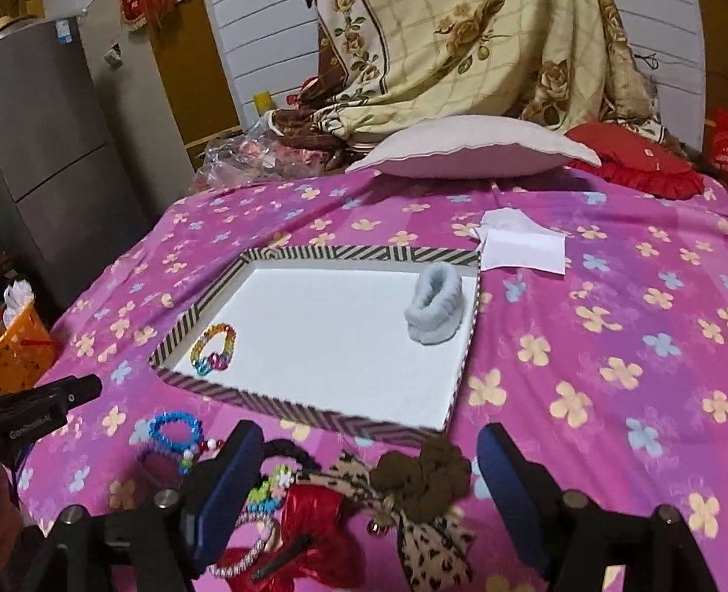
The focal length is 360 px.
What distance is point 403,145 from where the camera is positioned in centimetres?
56.8

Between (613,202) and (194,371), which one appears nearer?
(194,371)

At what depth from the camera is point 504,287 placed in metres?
0.38

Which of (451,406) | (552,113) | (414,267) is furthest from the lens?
(552,113)

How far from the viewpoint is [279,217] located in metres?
0.68

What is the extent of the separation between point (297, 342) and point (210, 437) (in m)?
0.14

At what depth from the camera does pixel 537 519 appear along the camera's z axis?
61mm

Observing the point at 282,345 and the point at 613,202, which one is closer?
the point at 282,345

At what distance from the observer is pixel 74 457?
291mm

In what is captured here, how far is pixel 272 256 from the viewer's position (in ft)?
1.62

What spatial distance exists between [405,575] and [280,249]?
0.42 metres

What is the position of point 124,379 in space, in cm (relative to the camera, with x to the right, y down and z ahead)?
(-32.2, 10.3, 38.7)

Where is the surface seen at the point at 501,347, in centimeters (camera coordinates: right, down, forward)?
(12.7, 4.6, 30.8)

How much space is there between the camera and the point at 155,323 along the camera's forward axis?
46.9cm

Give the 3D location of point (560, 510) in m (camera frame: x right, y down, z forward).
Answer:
(0.046, 0.049, 0.062)

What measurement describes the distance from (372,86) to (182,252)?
2.392 feet

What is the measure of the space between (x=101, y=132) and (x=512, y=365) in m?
1.67

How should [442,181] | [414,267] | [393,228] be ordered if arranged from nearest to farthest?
1. [414,267]
2. [393,228]
3. [442,181]

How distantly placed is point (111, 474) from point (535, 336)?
0.46 meters

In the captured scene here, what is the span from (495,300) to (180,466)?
355 mm

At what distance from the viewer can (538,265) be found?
1.234 ft

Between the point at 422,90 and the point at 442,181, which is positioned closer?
the point at 442,181

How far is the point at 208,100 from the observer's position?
121.6 centimetres
